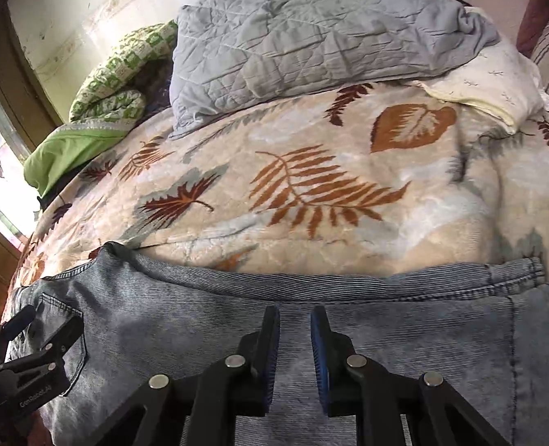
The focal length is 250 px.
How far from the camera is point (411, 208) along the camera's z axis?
0.182 metres

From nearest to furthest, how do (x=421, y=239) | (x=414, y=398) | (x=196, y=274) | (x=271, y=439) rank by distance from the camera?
(x=414, y=398) < (x=271, y=439) < (x=421, y=239) < (x=196, y=274)

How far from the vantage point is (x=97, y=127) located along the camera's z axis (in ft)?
1.583

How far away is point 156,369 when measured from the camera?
143 mm

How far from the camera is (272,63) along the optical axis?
35.8 centimetres

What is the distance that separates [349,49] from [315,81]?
0.087m

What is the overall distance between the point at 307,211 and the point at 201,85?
0.350m

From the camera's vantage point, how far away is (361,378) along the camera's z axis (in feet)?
0.205

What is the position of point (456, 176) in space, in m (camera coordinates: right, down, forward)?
(0.158, -0.046, 0.175)

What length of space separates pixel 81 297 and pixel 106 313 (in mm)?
55

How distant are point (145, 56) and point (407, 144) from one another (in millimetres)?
645

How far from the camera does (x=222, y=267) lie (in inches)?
8.19

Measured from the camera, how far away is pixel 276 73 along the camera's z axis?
1.211 feet

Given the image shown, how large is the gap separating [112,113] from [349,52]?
1.851ft

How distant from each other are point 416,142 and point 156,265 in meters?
0.316

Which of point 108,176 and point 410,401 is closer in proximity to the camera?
point 410,401

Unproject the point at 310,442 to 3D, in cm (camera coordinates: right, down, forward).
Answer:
(1.6, 10.9, 8.9)

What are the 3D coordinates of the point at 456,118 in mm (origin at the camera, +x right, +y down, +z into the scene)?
(250, -157, 262)

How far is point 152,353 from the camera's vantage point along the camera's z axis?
0.504 feet

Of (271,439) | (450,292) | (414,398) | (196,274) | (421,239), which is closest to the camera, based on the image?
(414,398)

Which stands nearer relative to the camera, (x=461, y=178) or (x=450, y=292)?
(x=450, y=292)

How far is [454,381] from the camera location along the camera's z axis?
0.088m

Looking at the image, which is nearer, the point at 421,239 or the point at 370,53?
the point at 421,239
